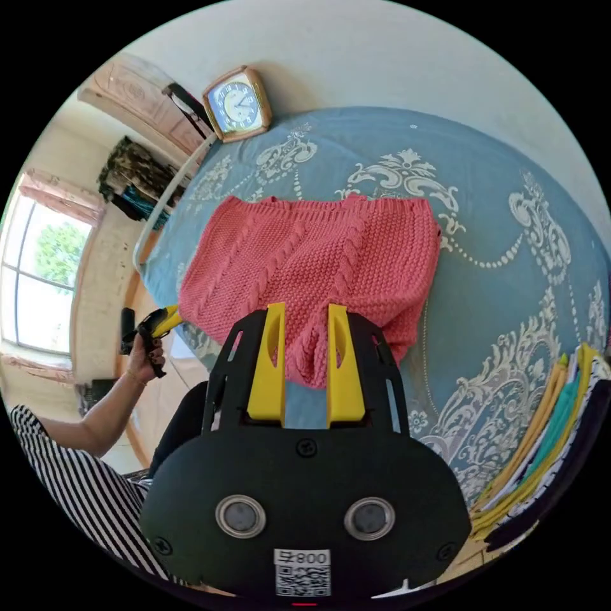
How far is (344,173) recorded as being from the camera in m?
0.339

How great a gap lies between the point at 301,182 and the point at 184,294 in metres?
0.402

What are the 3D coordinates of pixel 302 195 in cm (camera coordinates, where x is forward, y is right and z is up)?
(37.2, -1.2, 27.2)

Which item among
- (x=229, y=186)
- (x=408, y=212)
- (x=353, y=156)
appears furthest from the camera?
(x=229, y=186)

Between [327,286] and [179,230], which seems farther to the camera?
[179,230]

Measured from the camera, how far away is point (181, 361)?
1.297 metres

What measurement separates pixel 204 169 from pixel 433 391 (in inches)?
46.25

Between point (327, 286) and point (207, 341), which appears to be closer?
point (327, 286)

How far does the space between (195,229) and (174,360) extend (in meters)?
1.393

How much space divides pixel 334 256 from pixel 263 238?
17.3 cm

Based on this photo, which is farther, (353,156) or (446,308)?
(353,156)

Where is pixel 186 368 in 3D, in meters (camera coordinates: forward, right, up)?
(1.252, -1.022, -0.486)

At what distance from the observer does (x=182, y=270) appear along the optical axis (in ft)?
1.666

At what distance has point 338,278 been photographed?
9.85 inches

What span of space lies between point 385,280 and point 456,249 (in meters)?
0.167

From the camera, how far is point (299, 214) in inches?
13.64

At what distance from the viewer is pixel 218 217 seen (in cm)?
39.2

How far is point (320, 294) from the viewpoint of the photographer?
254 mm

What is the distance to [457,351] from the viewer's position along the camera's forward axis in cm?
21.6

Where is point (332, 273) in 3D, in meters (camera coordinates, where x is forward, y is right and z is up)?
(0.259, 0.037, 0.054)

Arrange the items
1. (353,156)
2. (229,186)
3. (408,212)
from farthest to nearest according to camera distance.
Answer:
1. (229,186)
2. (353,156)
3. (408,212)

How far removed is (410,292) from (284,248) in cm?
22.9

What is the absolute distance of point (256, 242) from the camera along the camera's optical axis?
1.148 ft
